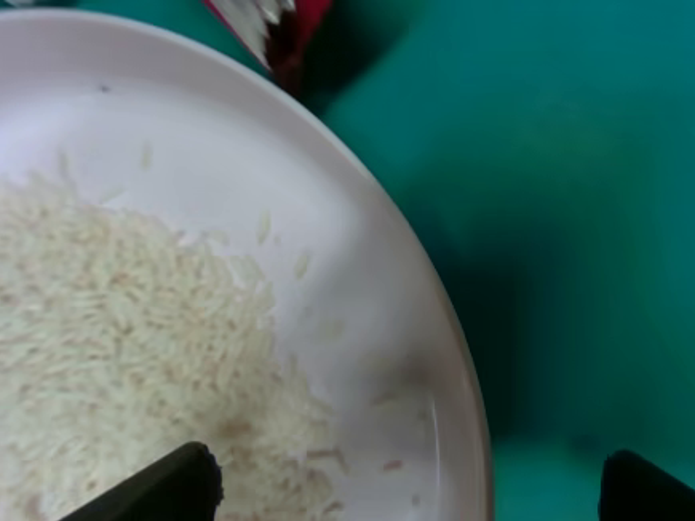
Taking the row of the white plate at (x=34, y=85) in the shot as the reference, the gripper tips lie below it.
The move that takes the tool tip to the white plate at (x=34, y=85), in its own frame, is 3.2 inches to the left, 2.5 inches up and 1.9 inches forward.
